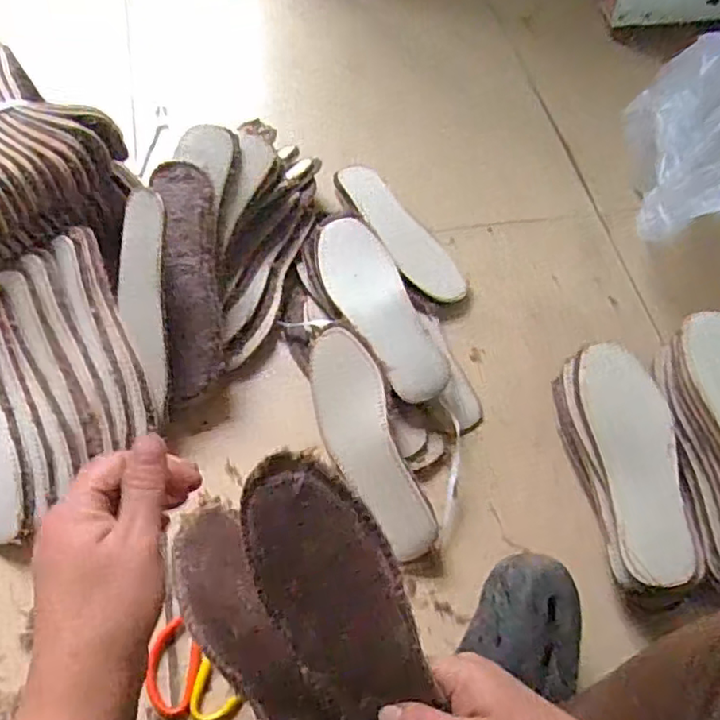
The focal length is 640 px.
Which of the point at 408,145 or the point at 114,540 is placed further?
the point at 408,145

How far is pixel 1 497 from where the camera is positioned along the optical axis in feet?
1.93

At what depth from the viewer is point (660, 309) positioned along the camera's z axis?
0.79 m

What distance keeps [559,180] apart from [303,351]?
1.493 feet

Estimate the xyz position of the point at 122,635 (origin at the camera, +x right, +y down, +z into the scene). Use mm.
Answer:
(-106, 123, 284)

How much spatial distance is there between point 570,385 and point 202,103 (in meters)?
0.66

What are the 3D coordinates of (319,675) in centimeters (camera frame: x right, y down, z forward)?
(-2.4, 18.6, 37.4)

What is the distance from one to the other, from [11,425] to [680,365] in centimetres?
65.4

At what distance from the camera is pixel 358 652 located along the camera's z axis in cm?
37.1

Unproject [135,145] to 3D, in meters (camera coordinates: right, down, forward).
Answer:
(-0.314, -0.299, 0.888)

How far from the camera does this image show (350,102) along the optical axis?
1.00 m

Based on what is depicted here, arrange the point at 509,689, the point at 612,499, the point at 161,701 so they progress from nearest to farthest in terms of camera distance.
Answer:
the point at 509,689, the point at 161,701, the point at 612,499

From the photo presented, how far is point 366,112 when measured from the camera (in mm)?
992

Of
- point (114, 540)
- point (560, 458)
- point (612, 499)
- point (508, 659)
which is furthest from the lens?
point (560, 458)

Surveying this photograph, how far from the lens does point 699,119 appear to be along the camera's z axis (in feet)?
2.12

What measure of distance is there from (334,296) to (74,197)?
0.30 meters

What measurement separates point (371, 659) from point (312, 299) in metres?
0.44

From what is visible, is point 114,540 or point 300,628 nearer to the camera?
point 114,540

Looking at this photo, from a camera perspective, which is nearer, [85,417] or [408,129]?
[85,417]

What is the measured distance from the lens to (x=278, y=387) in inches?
28.37

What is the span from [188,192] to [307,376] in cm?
23.2

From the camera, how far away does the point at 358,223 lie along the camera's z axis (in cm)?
73.6

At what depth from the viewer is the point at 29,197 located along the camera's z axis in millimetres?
653
